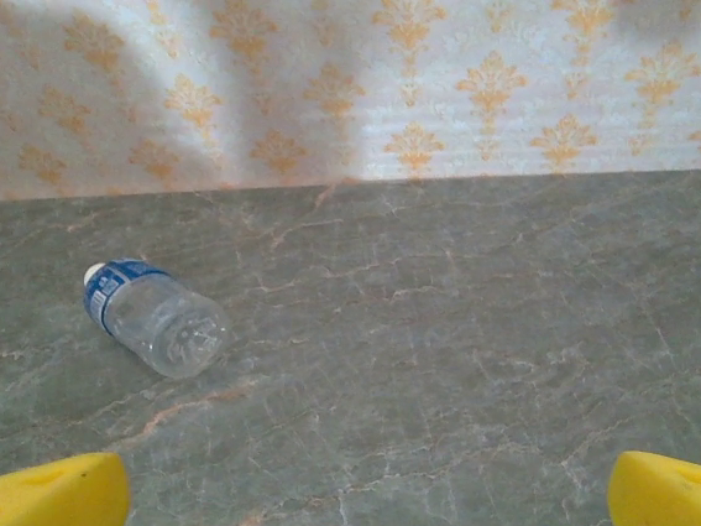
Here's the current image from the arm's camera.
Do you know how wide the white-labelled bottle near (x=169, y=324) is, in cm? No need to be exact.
My estimate is 6 centimeters.
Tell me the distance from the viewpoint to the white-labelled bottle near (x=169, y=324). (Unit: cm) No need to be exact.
Around 33 centimeters.
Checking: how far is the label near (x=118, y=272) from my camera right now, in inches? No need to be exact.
It's about 15 inches away.
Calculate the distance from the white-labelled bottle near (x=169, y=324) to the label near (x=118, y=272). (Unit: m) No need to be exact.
0.08 meters
